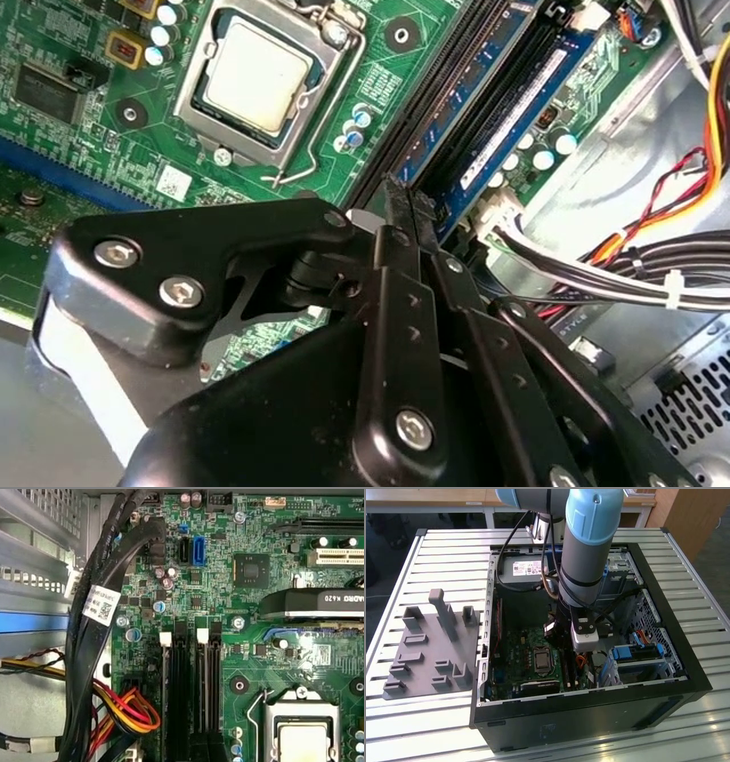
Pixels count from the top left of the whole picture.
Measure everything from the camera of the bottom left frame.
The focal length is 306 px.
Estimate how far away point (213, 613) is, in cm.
18.9
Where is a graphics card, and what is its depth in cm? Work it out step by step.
Position in the image: (343, 606)
Opposite edges: (343, 589), (343, 617)
Size in pixels = 617 - 589 = 28 px
Actual size: about 1.1 cm
Distance = focal length * actual size / size in pixels = 306 * 1.1 / 28 = 12.0 cm
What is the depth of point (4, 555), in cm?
10.7
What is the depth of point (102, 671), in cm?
18.9
